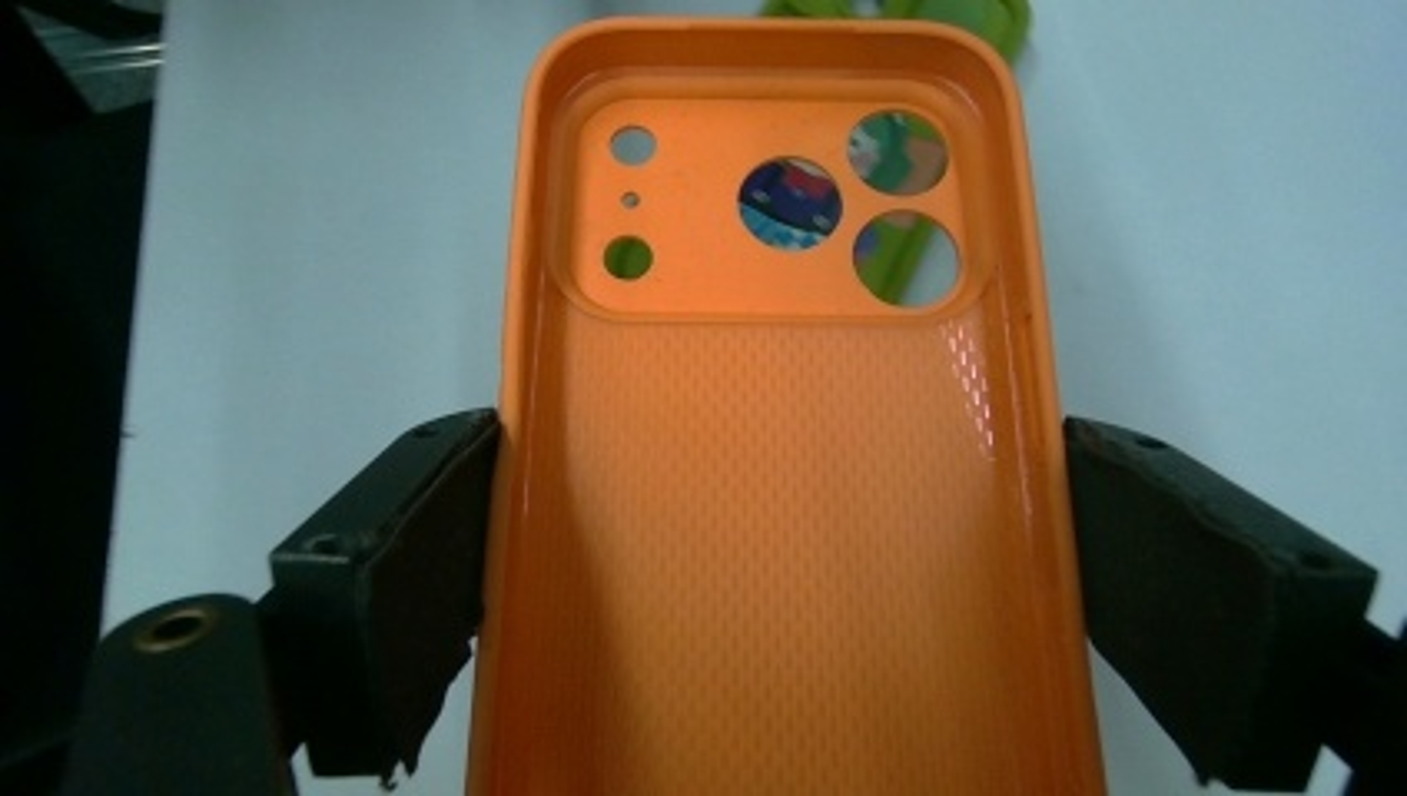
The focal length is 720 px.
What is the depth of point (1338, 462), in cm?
18.4
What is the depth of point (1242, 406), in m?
0.19
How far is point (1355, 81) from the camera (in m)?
0.23
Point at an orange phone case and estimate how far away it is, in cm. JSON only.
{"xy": [784, 588], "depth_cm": 8.7}
